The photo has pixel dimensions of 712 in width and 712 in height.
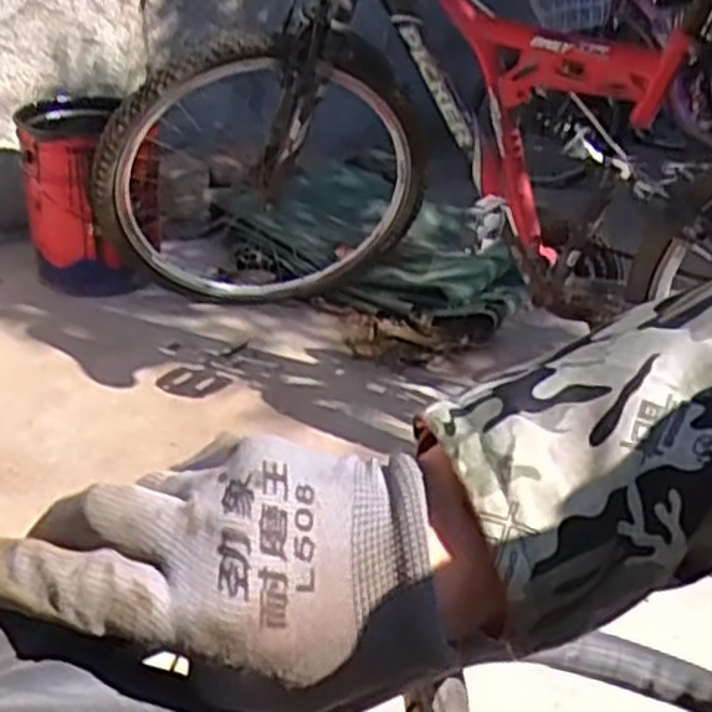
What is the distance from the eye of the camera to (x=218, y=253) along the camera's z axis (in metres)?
2.043

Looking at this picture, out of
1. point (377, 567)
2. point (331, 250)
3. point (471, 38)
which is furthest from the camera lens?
point (331, 250)

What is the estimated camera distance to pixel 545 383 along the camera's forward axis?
316mm

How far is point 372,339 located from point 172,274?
428mm

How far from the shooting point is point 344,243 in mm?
1985

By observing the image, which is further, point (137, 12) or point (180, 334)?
point (137, 12)

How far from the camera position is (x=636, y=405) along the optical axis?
0.982ft

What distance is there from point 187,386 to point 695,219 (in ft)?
2.972

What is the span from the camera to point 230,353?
1697mm

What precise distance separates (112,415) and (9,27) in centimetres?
92.8

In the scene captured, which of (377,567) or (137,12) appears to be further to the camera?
(137,12)

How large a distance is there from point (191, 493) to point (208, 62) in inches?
48.73

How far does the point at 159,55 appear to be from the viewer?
6.828ft

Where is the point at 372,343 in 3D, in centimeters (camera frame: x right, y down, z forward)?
(3.4, -2.5, 174.8)

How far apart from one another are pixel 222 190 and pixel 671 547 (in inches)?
74.08

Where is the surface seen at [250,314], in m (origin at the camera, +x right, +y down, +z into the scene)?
(-0.218, -0.087, 1.805)

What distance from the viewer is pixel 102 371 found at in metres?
1.588

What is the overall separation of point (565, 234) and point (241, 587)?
4.106ft

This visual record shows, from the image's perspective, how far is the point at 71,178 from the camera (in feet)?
5.450

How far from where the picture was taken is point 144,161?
1.660 metres

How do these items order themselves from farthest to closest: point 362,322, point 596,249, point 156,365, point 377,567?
point 362,322 > point 156,365 > point 596,249 > point 377,567

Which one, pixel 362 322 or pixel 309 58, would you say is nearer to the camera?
pixel 309 58

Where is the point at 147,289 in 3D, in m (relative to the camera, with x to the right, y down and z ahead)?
(-0.433, -0.139, 1.806)
